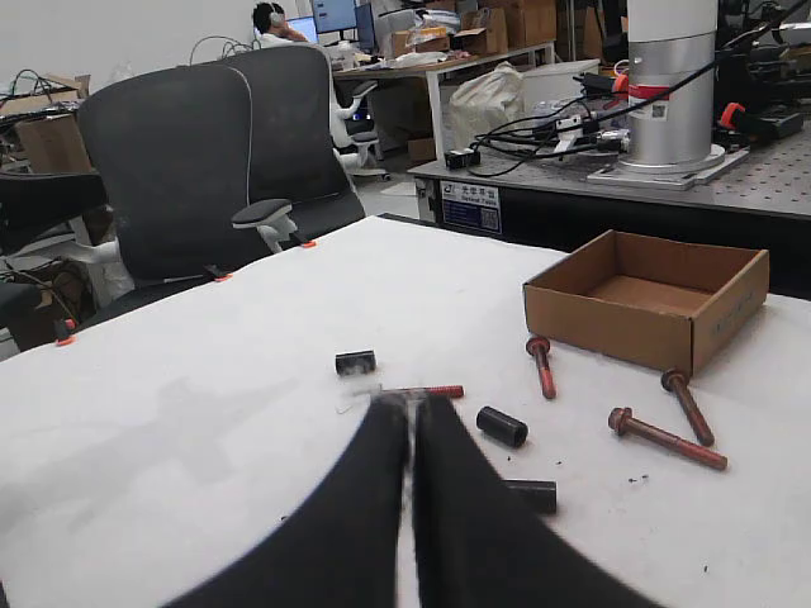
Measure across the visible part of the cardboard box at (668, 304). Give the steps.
True span: about 18.4 cm
Edges: (525, 285), (750, 315)
Span in the image = sqrt((750 - 525)^2 + (315 - 285)^2) = 227 px
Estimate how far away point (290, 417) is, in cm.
49.7
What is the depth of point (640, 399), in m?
0.449
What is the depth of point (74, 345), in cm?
70.7
